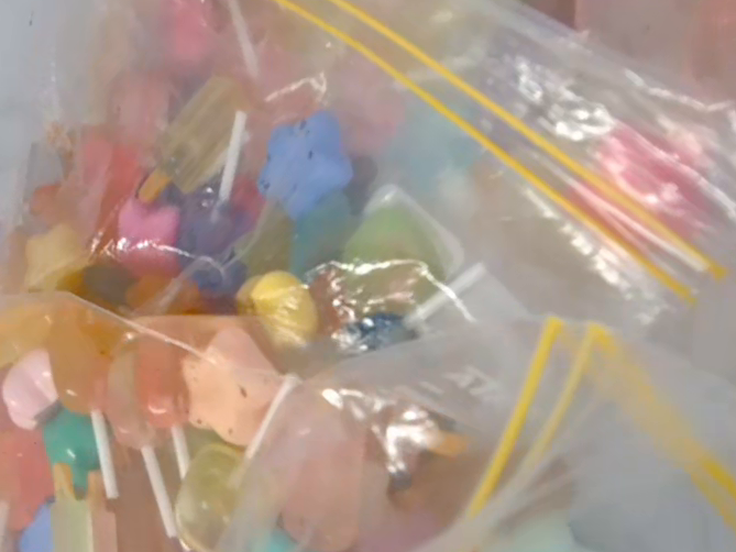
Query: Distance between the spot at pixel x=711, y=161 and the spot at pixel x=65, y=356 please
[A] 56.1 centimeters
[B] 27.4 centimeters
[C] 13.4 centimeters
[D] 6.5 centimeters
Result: C
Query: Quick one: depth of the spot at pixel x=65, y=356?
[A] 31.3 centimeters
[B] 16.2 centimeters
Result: B
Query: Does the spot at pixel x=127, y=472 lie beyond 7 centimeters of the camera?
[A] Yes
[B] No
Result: A
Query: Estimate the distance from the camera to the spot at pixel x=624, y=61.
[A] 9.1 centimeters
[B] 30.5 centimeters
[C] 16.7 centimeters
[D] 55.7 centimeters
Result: C
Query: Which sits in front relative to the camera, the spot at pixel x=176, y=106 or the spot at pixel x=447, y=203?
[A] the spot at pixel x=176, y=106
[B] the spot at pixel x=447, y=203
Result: B
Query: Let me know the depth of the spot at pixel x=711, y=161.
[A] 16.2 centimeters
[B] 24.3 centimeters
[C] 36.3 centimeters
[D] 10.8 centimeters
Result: A
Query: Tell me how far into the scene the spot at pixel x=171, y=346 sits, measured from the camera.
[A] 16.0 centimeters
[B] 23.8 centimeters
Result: A
